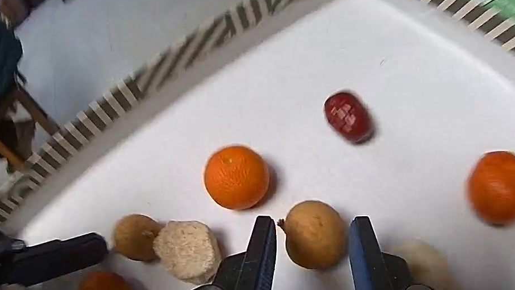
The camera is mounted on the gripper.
Quick one: in the image, is the orange located at (236, 173) right of the red date or left of it? left
in the picture, is the beige chunk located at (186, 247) down or up relative to the orange located at (236, 173)? down
To bring the beige chunk to the red date, is the motion to the right or to the left in the image? right
vertically in the picture, does the red date go down or up to reach the orange located at (236, 173)? down
Is the red date less than 40 millimeters in width? yep
Robot gripper fingers open to 70 millimeters: is the orange located at (236, 173) too wide to fit between them? nope
